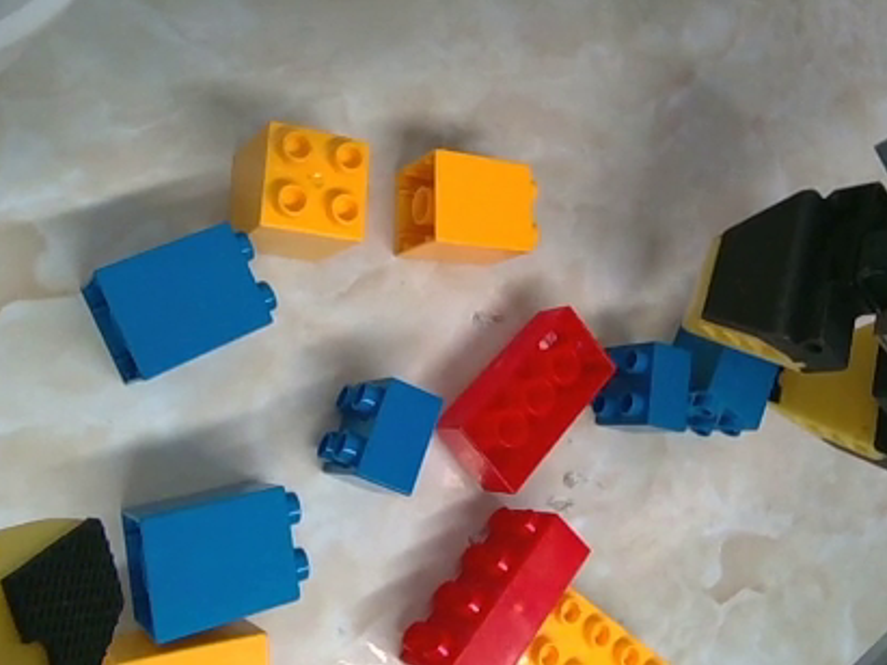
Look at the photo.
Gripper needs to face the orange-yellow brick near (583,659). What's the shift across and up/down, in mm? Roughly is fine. 24 mm to the right, 180 mm down
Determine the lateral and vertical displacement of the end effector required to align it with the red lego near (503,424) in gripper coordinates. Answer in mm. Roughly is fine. 4 mm to the left, 105 mm down
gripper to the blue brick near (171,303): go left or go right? Left
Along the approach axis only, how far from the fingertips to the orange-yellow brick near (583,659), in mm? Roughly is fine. About 132 mm
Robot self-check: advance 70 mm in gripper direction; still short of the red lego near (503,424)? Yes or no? Yes
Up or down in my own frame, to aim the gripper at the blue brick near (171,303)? Down
